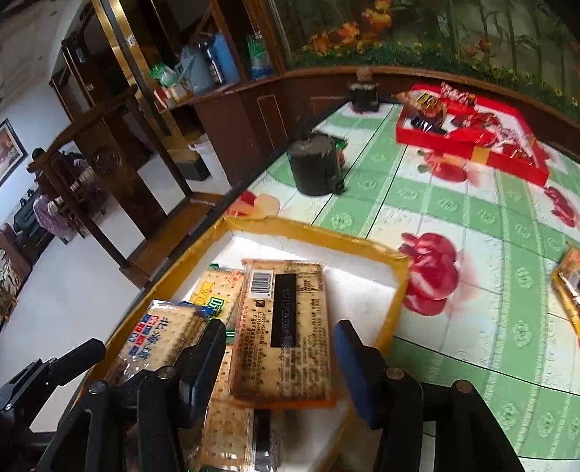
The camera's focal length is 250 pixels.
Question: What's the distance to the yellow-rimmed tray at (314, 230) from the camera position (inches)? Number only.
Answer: 7.5

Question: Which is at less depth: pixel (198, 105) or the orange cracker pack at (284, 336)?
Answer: orange cracker pack at (284, 336)

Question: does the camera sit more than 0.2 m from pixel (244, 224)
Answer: yes

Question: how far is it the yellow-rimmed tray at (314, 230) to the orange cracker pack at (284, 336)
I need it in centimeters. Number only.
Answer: 8.6

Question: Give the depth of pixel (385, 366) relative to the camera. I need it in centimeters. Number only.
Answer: 7.6

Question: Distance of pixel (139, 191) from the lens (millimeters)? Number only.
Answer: 723

